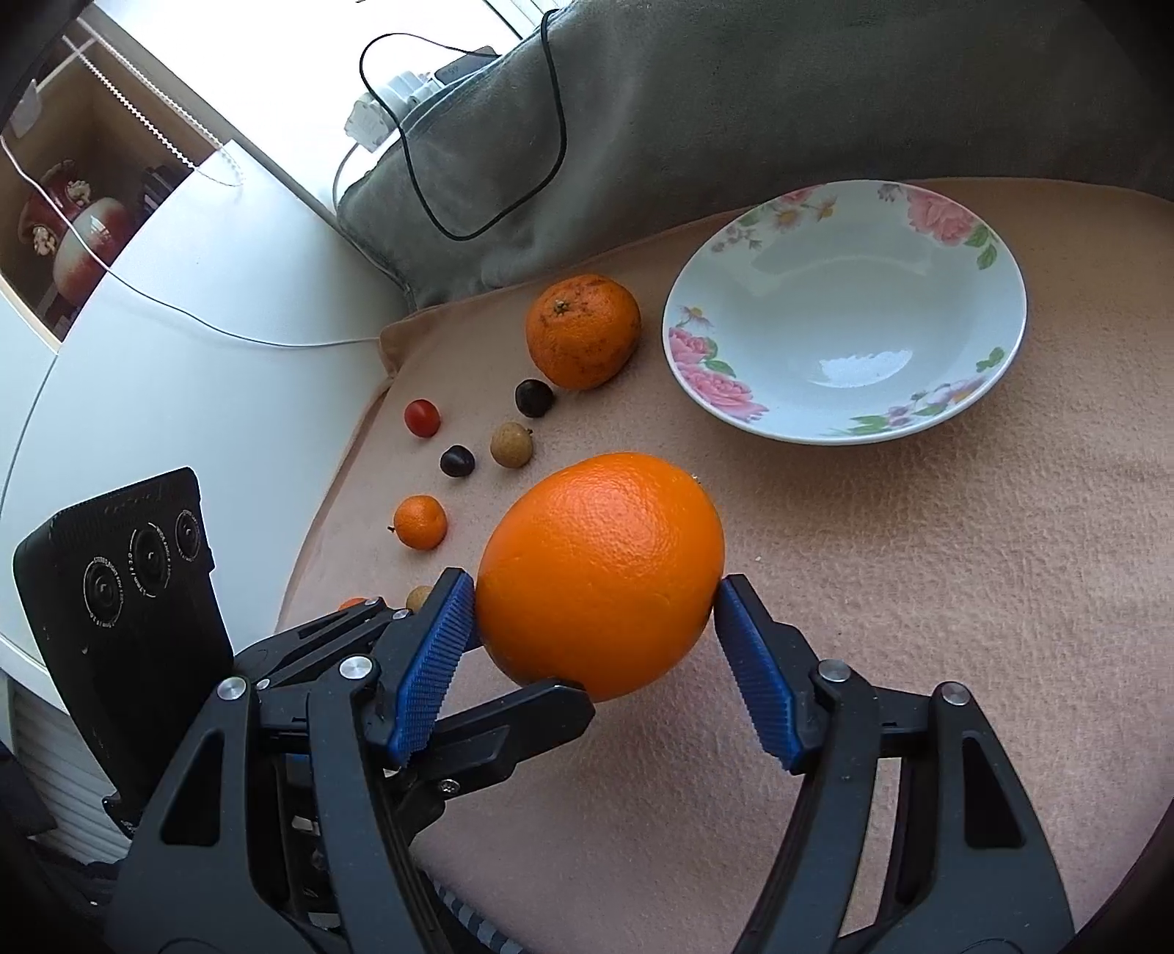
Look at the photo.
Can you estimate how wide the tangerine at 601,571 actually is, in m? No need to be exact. approx. 0.06 m
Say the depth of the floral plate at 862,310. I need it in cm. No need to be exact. approx. 18 cm
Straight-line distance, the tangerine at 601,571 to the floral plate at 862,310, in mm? approx. 181 mm
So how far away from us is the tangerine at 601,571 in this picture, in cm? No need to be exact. approx. 10 cm
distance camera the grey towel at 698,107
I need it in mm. approx. 191 mm
